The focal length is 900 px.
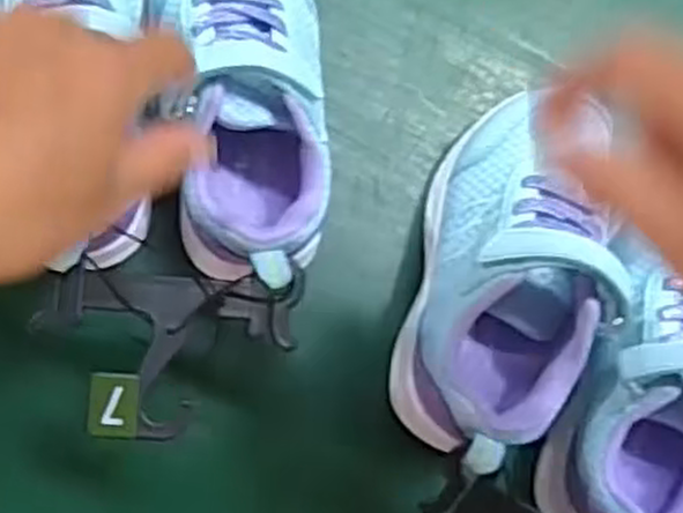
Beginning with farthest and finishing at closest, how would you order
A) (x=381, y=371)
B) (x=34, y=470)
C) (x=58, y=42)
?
(x=381, y=371), (x=34, y=470), (x=58, y=42)

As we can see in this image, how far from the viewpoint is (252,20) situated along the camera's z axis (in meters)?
0.364

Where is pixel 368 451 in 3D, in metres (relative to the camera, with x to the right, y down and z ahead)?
(0.012, 0.087, 0.406)

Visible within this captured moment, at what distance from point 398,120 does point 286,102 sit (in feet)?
0.302

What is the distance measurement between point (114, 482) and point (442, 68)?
0.794 ft

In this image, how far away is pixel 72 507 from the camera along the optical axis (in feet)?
1.212

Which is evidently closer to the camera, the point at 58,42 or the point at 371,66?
the point at 58,42

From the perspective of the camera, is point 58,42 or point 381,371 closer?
point 58,42

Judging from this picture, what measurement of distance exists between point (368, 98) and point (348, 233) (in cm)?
6.6

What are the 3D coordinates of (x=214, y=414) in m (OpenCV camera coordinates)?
(-0.056, 0.069, 0.390)

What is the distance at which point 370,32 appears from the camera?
0.433 metres

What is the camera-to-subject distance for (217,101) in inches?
13.54

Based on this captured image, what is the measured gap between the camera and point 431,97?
434 mm

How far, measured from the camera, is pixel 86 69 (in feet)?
0.781

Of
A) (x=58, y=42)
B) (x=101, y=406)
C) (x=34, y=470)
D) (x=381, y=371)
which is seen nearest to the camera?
(x=58, y=42)

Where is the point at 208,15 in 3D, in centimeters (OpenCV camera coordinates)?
(-5.3, -9.6, 35.8)

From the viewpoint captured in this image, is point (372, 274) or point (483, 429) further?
point (372, 274)

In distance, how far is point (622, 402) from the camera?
372 millimetres

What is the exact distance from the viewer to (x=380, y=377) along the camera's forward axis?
0.409m

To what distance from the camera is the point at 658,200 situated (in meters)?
0.238

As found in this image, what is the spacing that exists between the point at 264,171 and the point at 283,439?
0.119 metres

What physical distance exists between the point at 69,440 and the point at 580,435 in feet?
0.711
